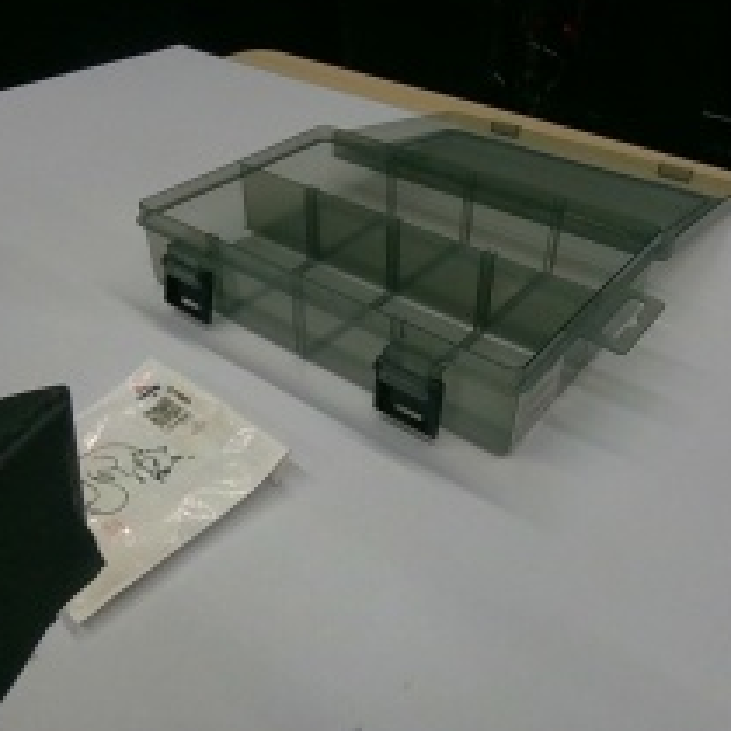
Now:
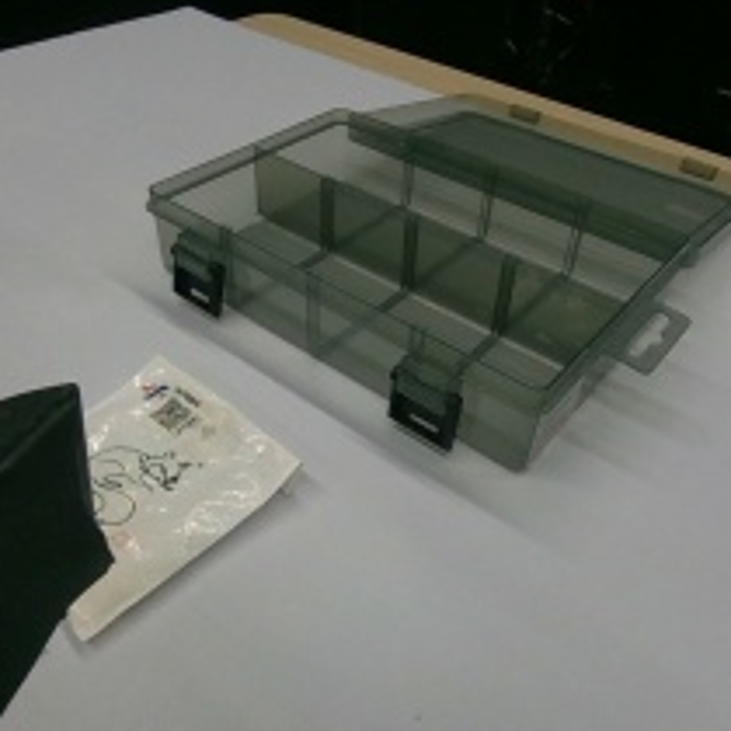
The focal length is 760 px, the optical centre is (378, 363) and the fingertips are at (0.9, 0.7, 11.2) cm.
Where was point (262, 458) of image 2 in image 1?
[251, 449]
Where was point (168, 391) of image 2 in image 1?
[160, 391]
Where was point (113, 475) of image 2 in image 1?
[106, 468]
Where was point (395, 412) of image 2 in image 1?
[380, 403]
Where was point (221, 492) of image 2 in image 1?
[211, 481]
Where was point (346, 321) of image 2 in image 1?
[332, 319]
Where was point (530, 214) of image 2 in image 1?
[510, 217]
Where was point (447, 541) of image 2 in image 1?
[433, 521]
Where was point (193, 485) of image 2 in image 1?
[184, 476]
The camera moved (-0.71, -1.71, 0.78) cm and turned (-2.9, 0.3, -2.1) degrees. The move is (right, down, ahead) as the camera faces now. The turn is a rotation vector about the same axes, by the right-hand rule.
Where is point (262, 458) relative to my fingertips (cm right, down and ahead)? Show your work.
Same point in image 1: (251, 449)
Lens distortion: small
Corrected for the turn = (251, 449) rotated by (2.9, -0.3, 2.1) degrees = (245, 406)
Disparity in y = 406 - 458 = -52 px
Pixels from centre = 406 - 363 = 43 px
Depth = (focal length · move down - pixels from centre · move ahead) / disparity = (760 · (-1.71) - 43 · 0.78) / (-52) = (-1299.6 - 33.54) / (-52) = -1333.14 / (-52) = 25.6 cm
Right of the camera = (x - centre x) · depth / focal length = (262 - 378) · 25.6 / 760 = -3.9 cm
Down from the camera = (y - centre y) · depth / focal length = (458 - 363) · 25.6 / 760 = 3.2 cm
From the fingertips = (right, down, depth) - fingertips = (-3.9, 3.2, 25.6) - (0.9, 0.7, 11.2) = (-4.8, 2.5, 14.4) cm
If I closed now, would that point be between the fingertips? no
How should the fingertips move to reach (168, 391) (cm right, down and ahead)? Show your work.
Same point in image 1: (160, 391)
Lens distortion: small
Corrected for the turn = (160, 391) rotated by (2.9, -0.3, 2.1) degrees = (156, 344)
Disparity in y = 344 - 391 = -47 px
Pixels from centre = 344 - 363 = -19 px
Depth = (focal length · move down - pixels from centre · move ahead) / disparity = (760 · (-1.71) - (-19) · 0.78) / (-47) = (-1299.6 - (-14.82)) / (-47) = -1284.78 / (-47) = 27.3 cm
Right of the camera = (x - centre x) · depth / focal length = (168 - 378) · 27.3 / 760 = -7.5 cm
Down from the camera = (y - centre y) · depth / focal length = (391 - 363) · 27.3 / 760 = 1.0 cm
From the fingertips = (right, down, depth) - fingertips = (-7.5, 1.0, 27.3) - (0.9, 0.7, 11.2) = (-8.4, 0.3, 16.1) cm
If I closed now, would that point be between the fingertips? no
